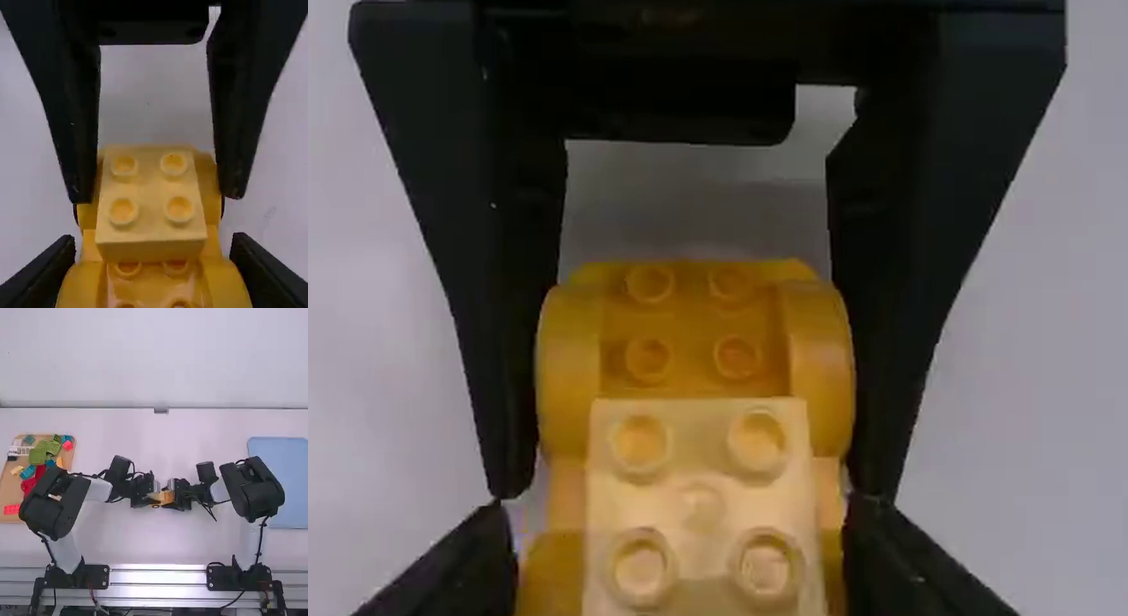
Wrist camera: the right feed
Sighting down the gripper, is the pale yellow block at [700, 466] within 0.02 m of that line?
yes
